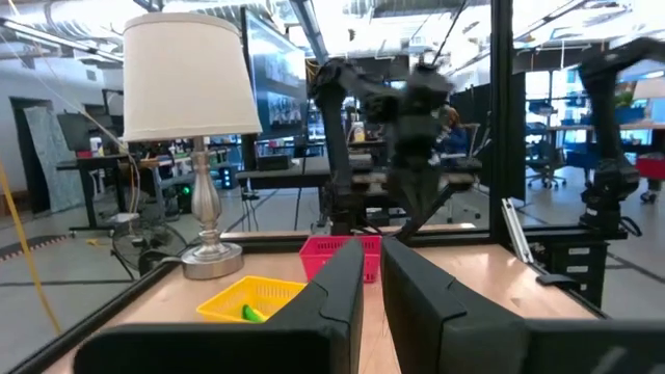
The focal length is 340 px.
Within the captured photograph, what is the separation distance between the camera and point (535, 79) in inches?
198.28

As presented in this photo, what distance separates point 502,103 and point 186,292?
745 mm

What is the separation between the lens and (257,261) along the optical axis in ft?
2.50

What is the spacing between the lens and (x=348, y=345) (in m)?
0.06

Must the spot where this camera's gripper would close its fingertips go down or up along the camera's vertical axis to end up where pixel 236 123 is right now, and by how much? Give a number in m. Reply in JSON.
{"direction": "up", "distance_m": 0.144}

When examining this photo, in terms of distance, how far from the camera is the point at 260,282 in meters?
0.52

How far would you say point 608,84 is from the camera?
72.7cm

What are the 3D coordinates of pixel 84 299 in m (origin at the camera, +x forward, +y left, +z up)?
(2.423, 1.824, -0.796)

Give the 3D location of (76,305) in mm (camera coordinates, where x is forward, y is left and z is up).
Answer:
(2342, 1822, -814)

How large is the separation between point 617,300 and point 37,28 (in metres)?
6.38

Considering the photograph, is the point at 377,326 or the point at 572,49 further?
the point at 572,49

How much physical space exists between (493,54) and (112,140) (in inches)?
158.19

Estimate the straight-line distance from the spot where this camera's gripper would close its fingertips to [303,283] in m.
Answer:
0.55

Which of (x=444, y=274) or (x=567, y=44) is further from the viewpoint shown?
(x=567, y=44)

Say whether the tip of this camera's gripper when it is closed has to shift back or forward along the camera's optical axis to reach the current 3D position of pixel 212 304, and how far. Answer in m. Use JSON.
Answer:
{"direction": "forward", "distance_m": 0.350}

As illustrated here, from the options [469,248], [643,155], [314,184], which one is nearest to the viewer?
[469,248]

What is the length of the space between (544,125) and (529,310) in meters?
5.37

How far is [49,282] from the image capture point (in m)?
2.77

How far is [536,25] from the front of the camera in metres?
4.71

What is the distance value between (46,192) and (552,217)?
6.13m

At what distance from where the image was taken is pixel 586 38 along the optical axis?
193.70 inches

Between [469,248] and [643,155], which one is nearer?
[469,248]

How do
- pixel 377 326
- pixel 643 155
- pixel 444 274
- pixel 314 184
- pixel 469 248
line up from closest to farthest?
pixel 444 274 < pixel 377 326 < pixel 469 248 < pixel 314 184 < pixel 643 155

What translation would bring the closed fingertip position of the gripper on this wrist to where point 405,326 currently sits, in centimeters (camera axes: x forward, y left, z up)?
(-2.9, -0.7, -1.4)

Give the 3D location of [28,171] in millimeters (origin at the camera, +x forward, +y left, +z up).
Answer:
(4169, 3841, 231)

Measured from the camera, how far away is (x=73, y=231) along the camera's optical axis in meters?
3.91

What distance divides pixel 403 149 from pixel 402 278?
407mm
